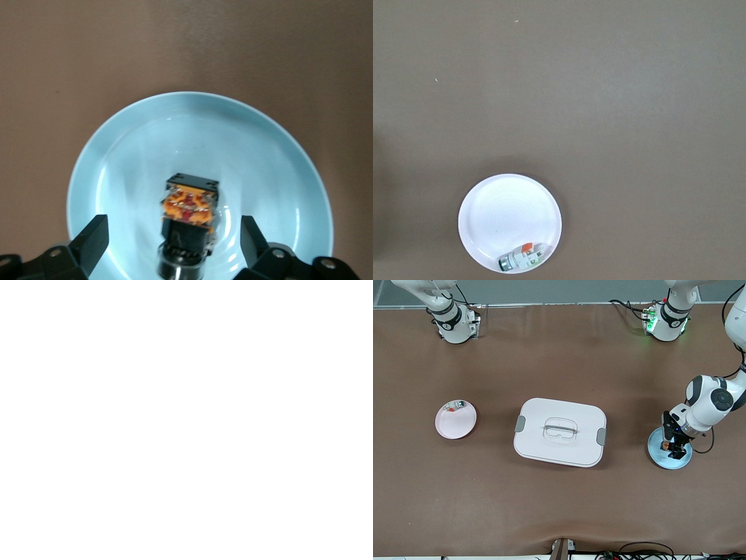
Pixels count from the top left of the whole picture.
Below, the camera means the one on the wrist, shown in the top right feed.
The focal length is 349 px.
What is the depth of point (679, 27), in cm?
56.8
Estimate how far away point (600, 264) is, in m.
0.646
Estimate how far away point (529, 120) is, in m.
0.602
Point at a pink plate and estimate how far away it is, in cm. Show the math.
Location: (510, 216)
Edges: (457, 224), (562, 224)
Apparent size = 562 − 457 = 105 px
True size ≈ 18.6 cm
Depth = focal length × true size / apparent size = 349 × 18.6 / 105 = 61.8 cm
